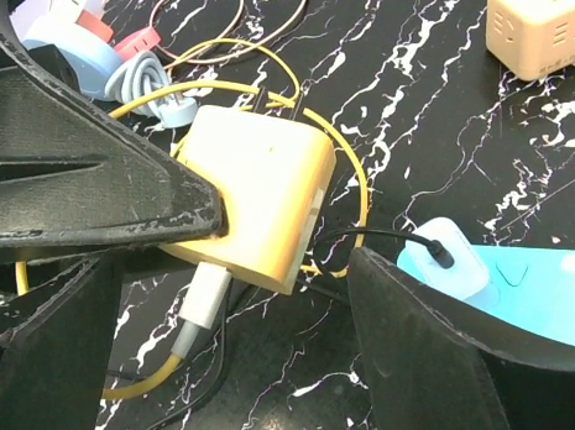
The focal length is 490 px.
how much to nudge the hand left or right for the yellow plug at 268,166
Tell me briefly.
Around 0.9 cm right.

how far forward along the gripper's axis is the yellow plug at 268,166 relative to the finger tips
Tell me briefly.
0.6 cm along the approach axis.

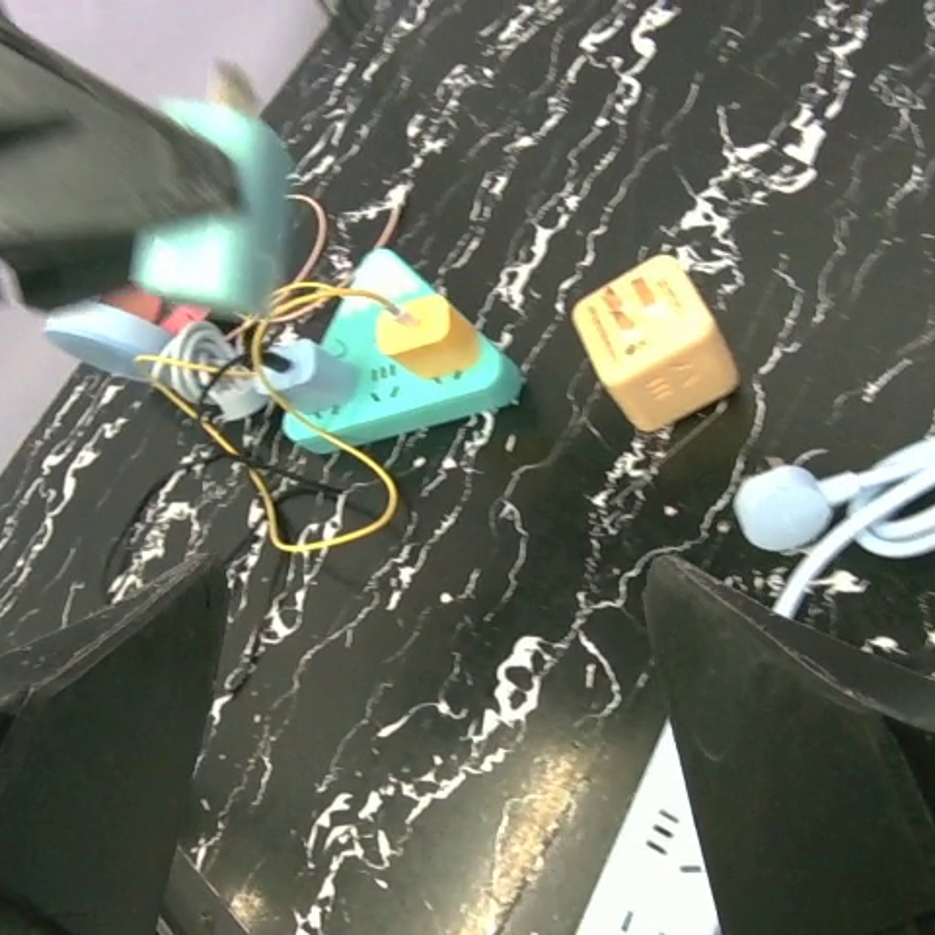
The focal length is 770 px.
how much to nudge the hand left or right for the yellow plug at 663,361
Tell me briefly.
Around 10.3 cm right.

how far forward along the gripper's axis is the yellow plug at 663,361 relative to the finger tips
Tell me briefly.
18.4 cm along the approach axis.

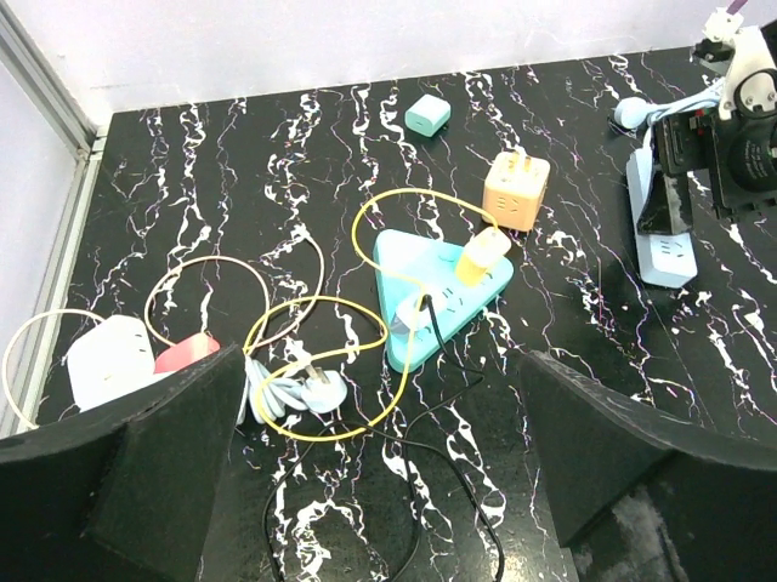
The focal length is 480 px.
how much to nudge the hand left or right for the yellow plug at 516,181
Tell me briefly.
Around 12.7 cm right.

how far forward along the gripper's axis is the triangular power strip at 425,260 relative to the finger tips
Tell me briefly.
23.5 cm along the approach axis.

